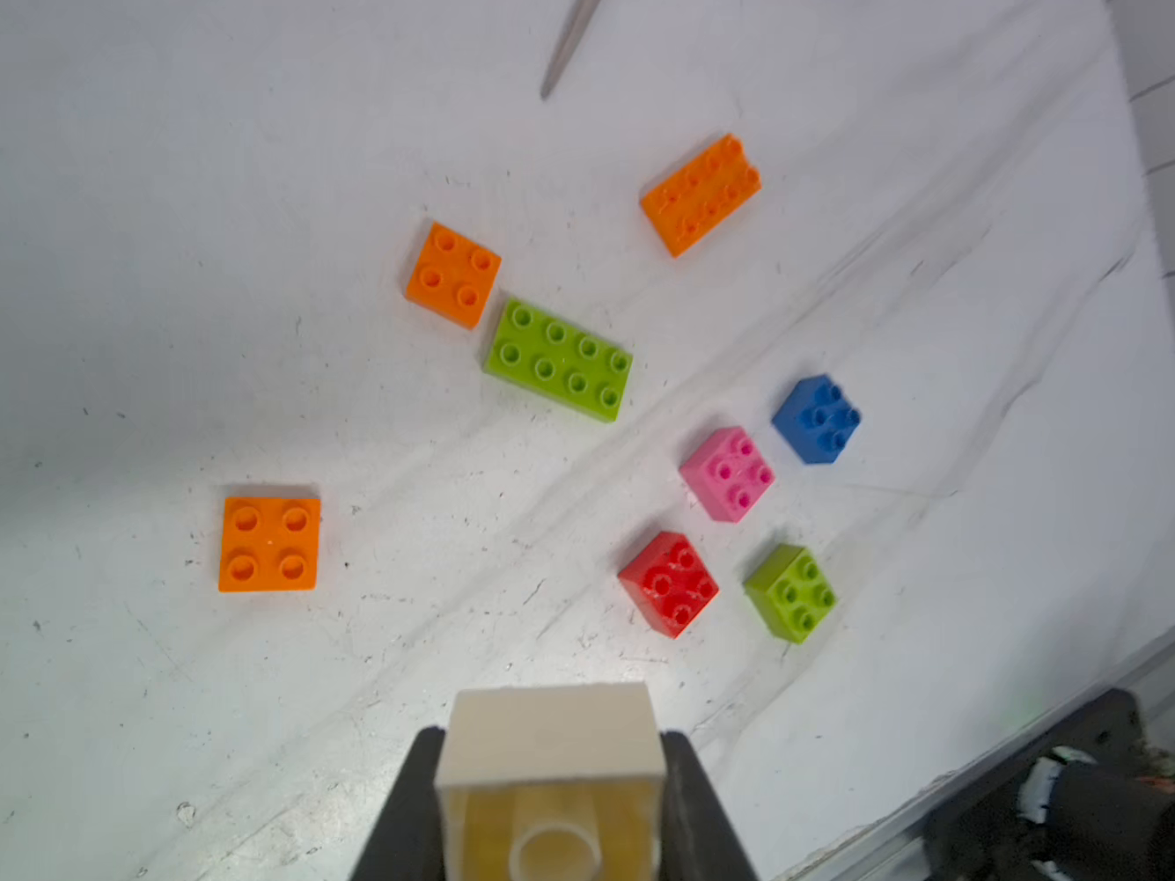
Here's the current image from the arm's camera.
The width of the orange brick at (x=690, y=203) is 30 millimetres.
